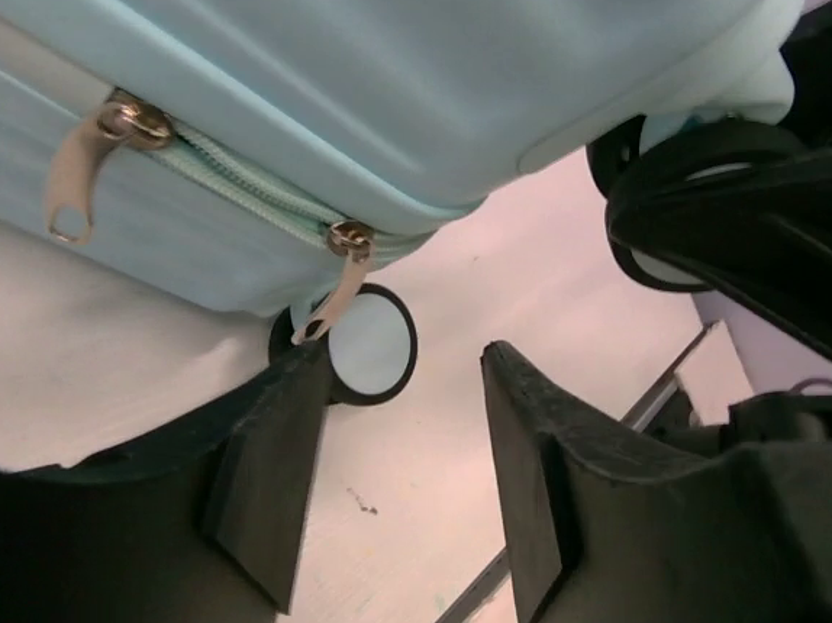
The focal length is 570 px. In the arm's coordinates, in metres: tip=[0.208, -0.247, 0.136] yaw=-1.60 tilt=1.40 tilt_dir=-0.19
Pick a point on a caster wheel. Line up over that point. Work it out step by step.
Caster wheel: at (371, 344)
Spot straight below the gripper: (201, 427)
Gap right in the picture ≈ 0.054 m
Gap up in the picture ≈ 0.039 m
Picture right, in the arm's axes = (cos(yaw), sin(yaw)) = (cos(-1.60), sin(-1.60)) = (-0.029, -1.000)
Picture up, in the arm's axes = (-sin(yaw), cos(yaw)) = (1.000, -0.029)
Move = gap right × picture right + gap up × picture up = 0.054 × (-0.029, -1.000) + 0.039 × (1.000, -0.029) = (0.037, -0.055) m
Target = tip + move = (0.208, -0.247) + (0.037, -0.055) = (0.245, -0.302) m
Length of the move = √(0.037² + (-0.055)²) = 0.066 m
Lined up to begin with (within 0.02 m)? 0.066 ≥ 0.02, so no
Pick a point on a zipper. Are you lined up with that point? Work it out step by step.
Zipper: at (126, 120)
Spot straight below the gripper: (201, 427)
Gap right in the picture ≈ -0.074 m
Gap up in the picture ≈ 0.043 m
Picture right, in the arm's axes = (cos(yaw), sin(yaw)) = (cos(-1.60), sin(-1.60)) = (-0.029, -1.000)
Picture up, in the arm's axes = (-sin(yaw), cos(yaw)) = (1.000, -0.029)
Move = gap right × picture right + gap up × picture up = -0.074 × (-0.029, -1.000) + 0.043 × (1.000, -0.029) = (0.045, 0.073) m
Target = tip + move = (0.208, -0.247) + (0.045, 0.073) = (0.253, -0.174) m
Length of the move = √(0.045² + 0.073²) = 0.086 m
Lined up (within 0.02 m)? 0.086 ≥ 0.02, so no
